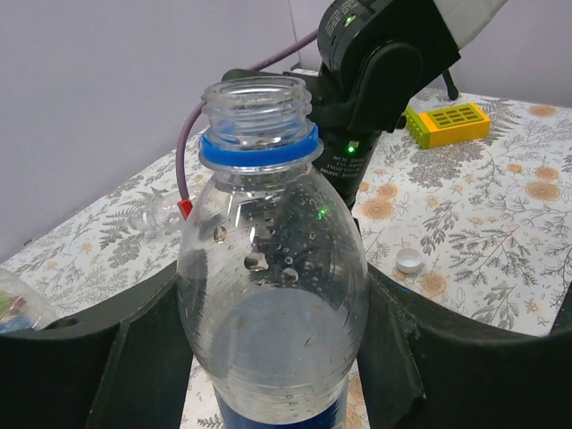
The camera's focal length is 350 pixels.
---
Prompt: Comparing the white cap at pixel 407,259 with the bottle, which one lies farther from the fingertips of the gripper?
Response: the white cap

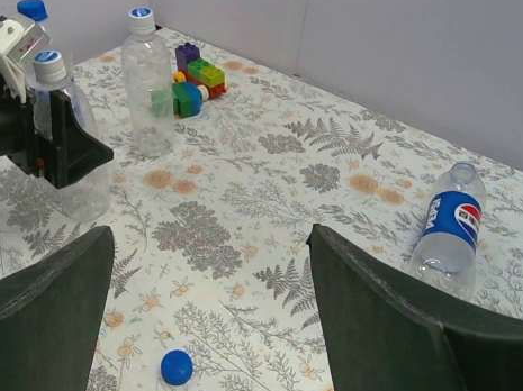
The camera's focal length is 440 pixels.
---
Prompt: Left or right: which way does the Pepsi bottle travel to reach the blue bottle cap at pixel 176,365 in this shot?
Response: left

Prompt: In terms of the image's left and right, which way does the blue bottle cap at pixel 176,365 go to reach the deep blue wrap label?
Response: right

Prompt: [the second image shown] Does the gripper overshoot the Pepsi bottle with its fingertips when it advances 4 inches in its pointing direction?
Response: nope

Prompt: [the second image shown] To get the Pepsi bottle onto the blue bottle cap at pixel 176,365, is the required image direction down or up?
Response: down

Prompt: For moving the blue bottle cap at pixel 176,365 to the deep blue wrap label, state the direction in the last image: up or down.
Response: up

